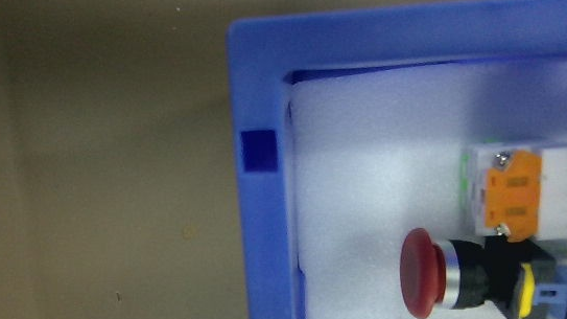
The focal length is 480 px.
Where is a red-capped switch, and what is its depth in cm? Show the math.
Location: (424, 274)
Edge pixels: (420, 228), (420, 318)
Apparent span = 318 - 228 = 90 px
True span ≈ 3.8 cm
Distance = focal length * true span / apparent span = 480 * 3.8 / 90 = 20.3 cm
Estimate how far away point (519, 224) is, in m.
0.189
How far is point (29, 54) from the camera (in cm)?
25.4
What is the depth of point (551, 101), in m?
0.213
